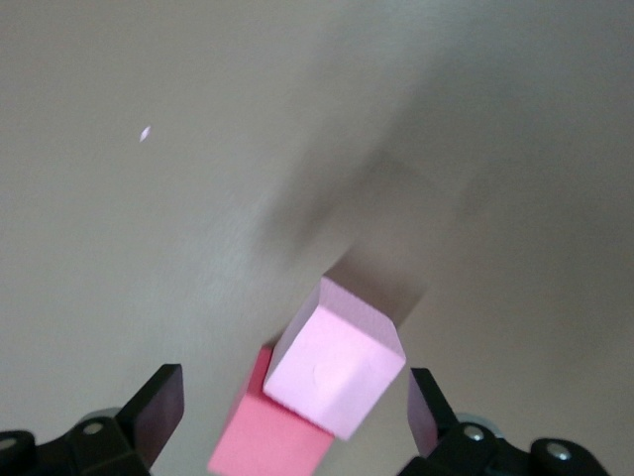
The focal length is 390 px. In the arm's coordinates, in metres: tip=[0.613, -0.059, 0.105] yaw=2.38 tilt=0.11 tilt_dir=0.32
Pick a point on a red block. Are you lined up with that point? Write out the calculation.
Red block: at (272, 437)
Going straight down, the gripper lands at: (306, 336)
Error right in the image ≈ -0.022 m
Error up in the image ≈ -0.067 m
Image right, in the arm's axes = (cos(yaw), sin(yaw)) = (cos(2.38), sin(2.38)) = (-0.724, 0.690)
Image up, in the arm's axes = (-sin(yaw), cos(yaw)) = (-0.690, -0.724)
Move = error right * image right + error up * image up = -0.022 * (-0.724, 0.690) + (-0.067) * (-0.690, -0.724) = (0.062, 0.033) m
New position = tip + move = (0.613, -0.059) + (0.062, 0.033) = (0.675, -0.026) m
Length of the move = sqrt(0.062^2 + 0.033^2) = 0.070 m
Lined up (within 0.02 m)? 0.070 >= 0.02, so no
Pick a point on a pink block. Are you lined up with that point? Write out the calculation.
Pink block: at (337, 357)
Going straight down, the gripper lands at: (306, 336)
Error right in the image ≈ 0.017 m
Error up in the image ≈ -0.013 m
Image right, in the arm's axes = (cos(yaw), sin(yaw)) = (cos(2.38), sin(2.38)) = (-0.724, 0.690)
Image up, in the arm's axes = (-sin(yaw), cos(yaw)) = (-0.690, -0.724)
Move = error right * image right + error up * image up = 0.017 * (-0.724, 0.690) + (-0.013) * (-0.690, -0.724) = (-0.003, 0.021) m
New position = tip + move = (0.613, -0.059) + (-0.003, 0.021) = (0.610, -0.038) m
Length of the move = sqrt((-0.003)^2 + 0.021^2) = 0.021 m
Lined up (within 0.02 m)? 0.021 >= 0.02, so no
